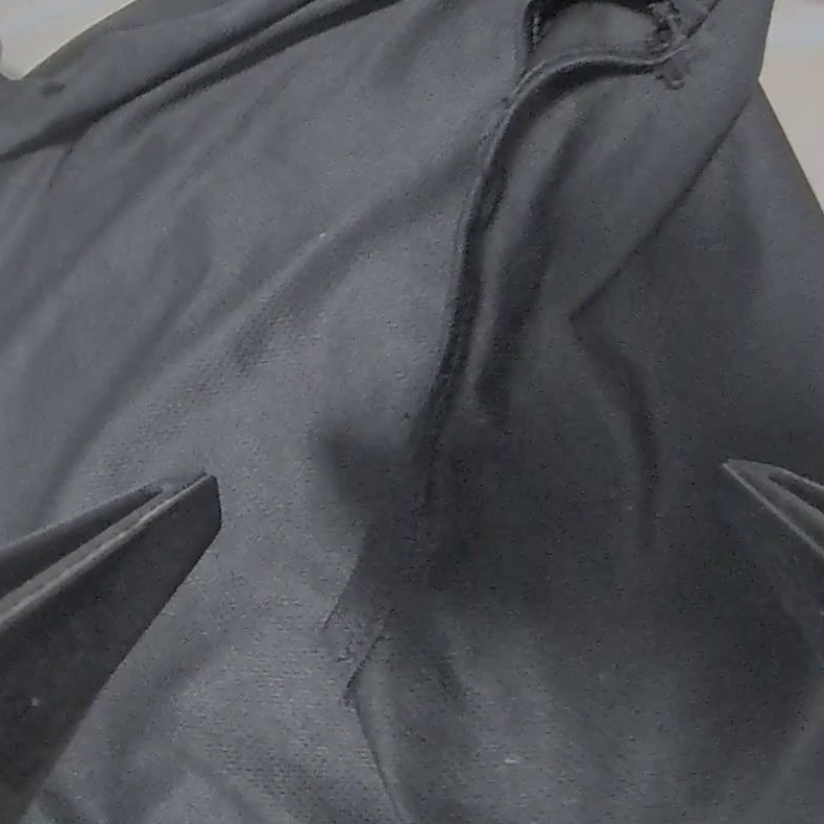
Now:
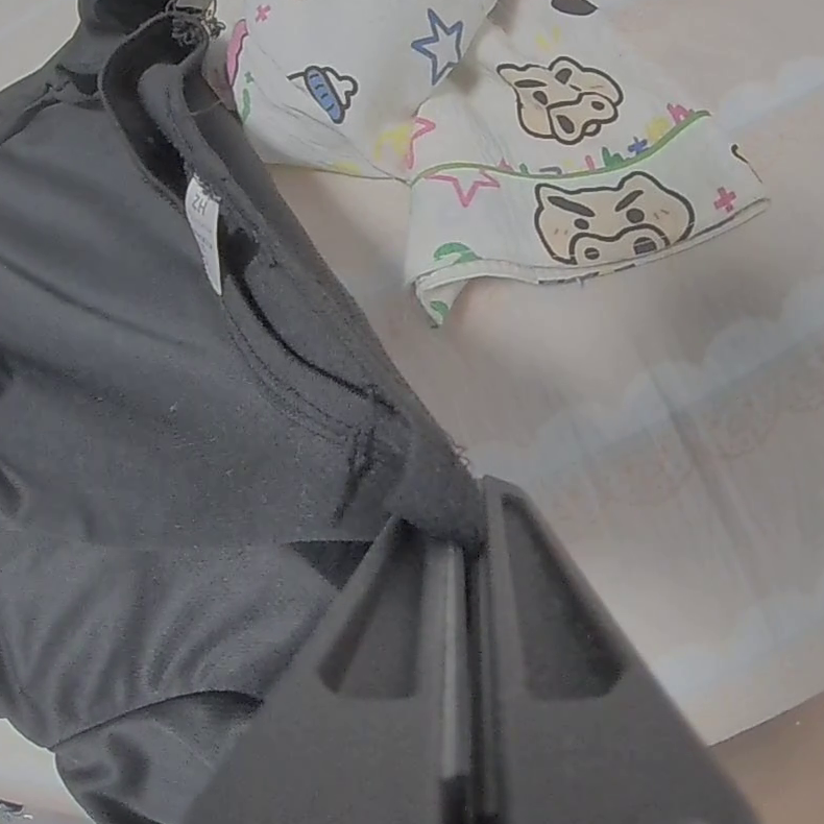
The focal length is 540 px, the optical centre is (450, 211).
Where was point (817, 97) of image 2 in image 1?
out of view
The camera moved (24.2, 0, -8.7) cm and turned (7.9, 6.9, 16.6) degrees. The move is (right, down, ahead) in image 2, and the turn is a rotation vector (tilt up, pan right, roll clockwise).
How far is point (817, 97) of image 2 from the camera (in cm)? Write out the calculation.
Same point in image 1: out of view, so can't triangulate
Depth: about 18.3 cm
